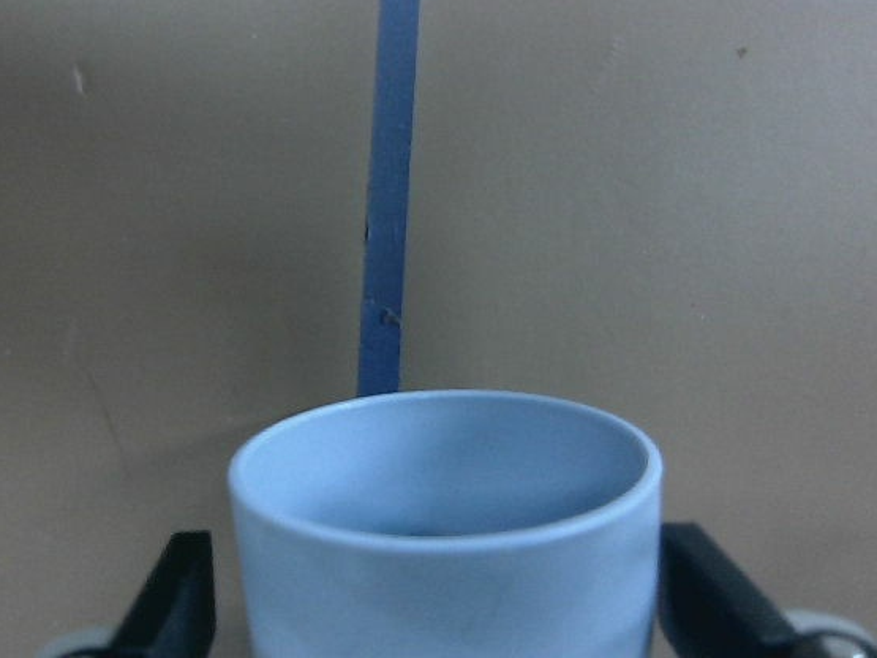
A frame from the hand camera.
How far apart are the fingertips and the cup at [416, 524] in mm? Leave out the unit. 15
